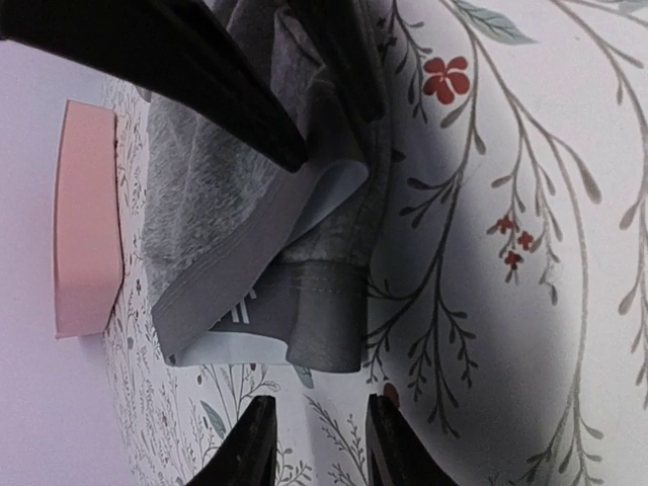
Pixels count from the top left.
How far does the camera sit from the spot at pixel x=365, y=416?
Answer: About 10.7 centimetres
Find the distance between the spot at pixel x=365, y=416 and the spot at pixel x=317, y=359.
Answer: About 3.4 centimetres
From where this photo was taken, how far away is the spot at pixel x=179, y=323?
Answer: About 15.5 centimetres
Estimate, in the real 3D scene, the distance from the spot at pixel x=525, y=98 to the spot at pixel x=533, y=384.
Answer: About 7.1 centimetres
